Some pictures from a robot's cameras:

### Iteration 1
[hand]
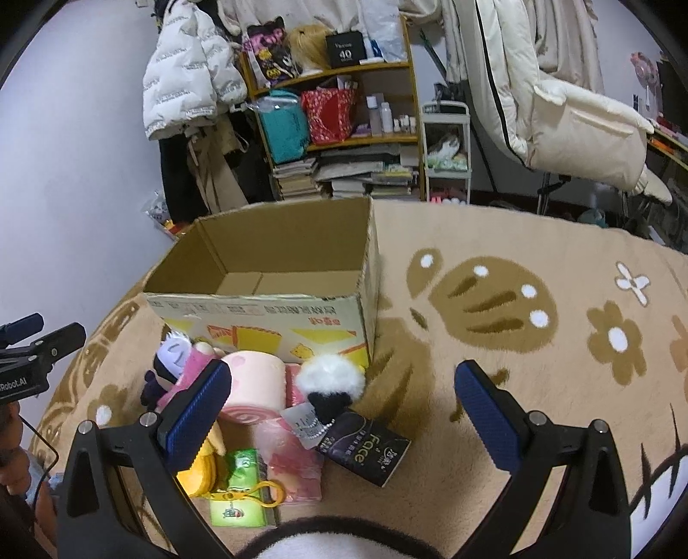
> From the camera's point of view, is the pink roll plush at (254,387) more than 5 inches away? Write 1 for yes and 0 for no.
1
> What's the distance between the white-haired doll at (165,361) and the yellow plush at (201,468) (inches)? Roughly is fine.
6 inches

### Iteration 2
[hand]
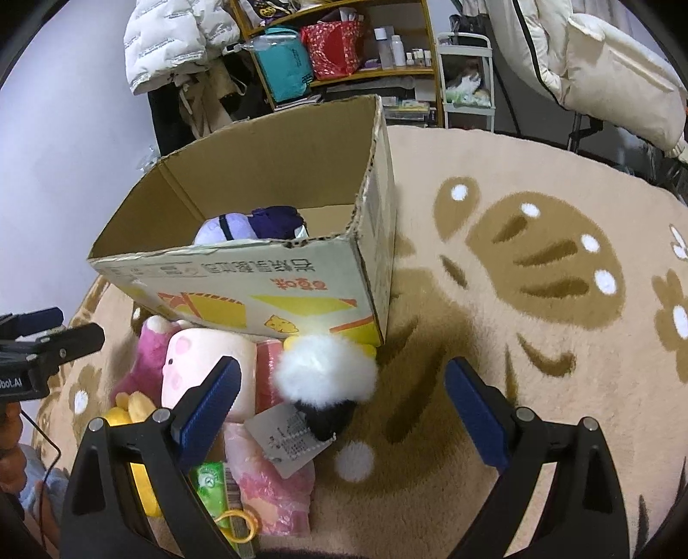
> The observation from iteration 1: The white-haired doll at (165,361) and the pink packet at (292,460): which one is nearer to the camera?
the pink packet

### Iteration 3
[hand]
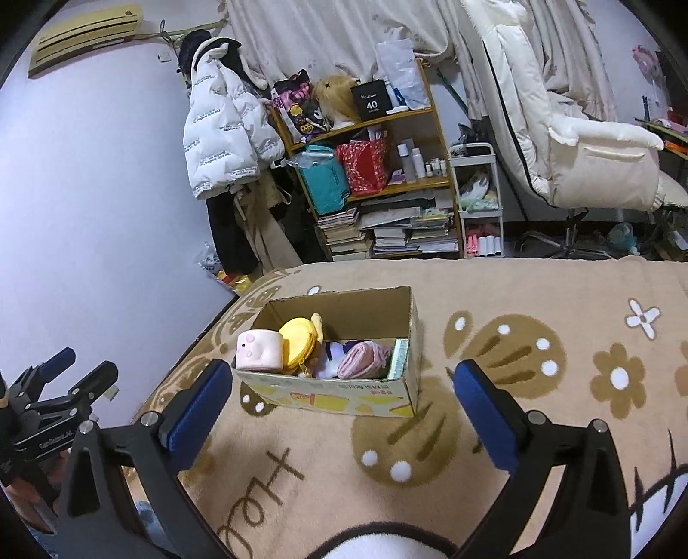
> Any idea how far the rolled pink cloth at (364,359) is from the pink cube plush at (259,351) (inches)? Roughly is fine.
6 inches
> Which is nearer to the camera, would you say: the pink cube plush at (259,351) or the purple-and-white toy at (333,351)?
the pink cube plush
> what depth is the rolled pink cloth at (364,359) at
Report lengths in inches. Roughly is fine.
10 inches
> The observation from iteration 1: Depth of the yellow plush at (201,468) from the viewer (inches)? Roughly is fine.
6 inches
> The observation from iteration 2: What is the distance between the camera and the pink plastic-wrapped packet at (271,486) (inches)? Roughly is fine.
5 inches

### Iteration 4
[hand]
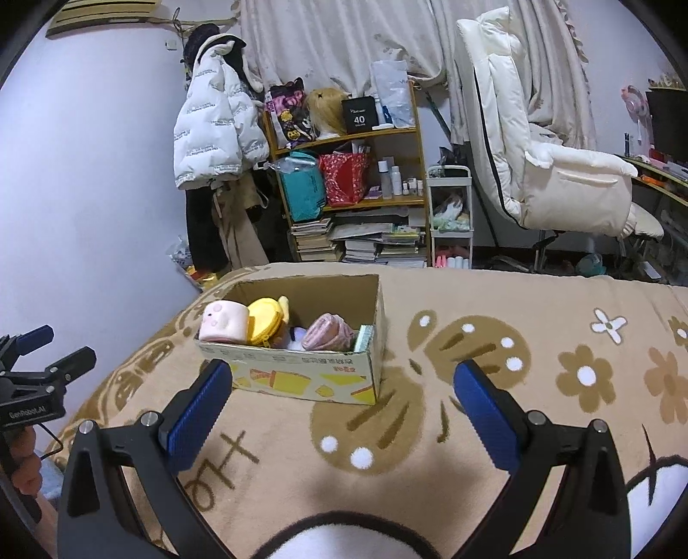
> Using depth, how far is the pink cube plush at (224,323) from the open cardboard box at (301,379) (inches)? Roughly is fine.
5 inches
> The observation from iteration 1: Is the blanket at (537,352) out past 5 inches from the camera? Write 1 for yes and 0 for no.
1
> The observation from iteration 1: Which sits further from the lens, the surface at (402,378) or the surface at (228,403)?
the surface at (402,378)
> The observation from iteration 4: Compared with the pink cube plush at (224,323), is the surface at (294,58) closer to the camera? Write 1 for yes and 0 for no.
0
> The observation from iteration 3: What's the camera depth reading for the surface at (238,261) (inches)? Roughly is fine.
51 inches
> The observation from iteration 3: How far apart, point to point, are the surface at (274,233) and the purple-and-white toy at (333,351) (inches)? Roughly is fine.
41 inches
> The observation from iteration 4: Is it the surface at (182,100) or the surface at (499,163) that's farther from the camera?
the surface at (182,100)
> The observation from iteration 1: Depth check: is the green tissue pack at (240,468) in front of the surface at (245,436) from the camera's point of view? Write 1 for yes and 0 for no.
1
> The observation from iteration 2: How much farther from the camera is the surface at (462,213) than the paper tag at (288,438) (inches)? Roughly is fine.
4 inches
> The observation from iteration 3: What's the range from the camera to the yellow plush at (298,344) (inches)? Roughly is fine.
14 inches
